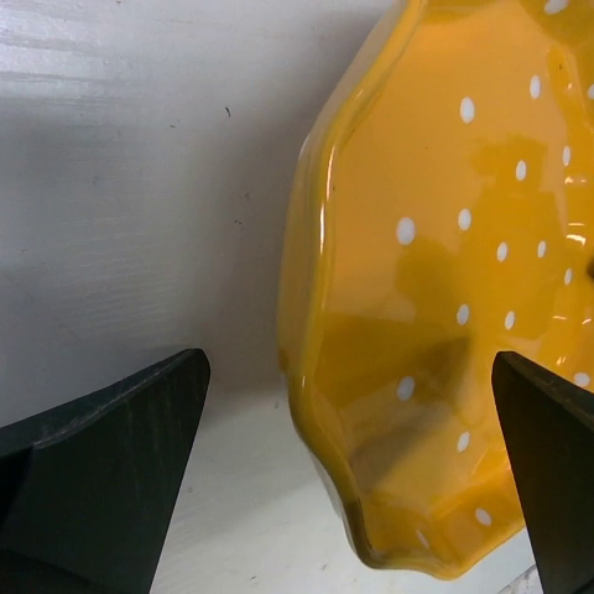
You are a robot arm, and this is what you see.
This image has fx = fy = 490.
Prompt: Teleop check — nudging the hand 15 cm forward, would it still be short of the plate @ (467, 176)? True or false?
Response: false

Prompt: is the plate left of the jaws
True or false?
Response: false

